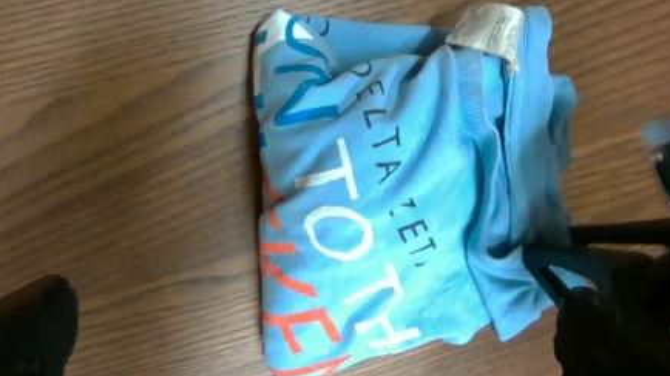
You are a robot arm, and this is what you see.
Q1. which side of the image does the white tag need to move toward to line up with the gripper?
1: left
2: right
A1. 1

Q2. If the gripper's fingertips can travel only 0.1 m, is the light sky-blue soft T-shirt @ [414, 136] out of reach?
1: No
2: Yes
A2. 2

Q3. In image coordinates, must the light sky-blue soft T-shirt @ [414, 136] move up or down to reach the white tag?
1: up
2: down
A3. 1

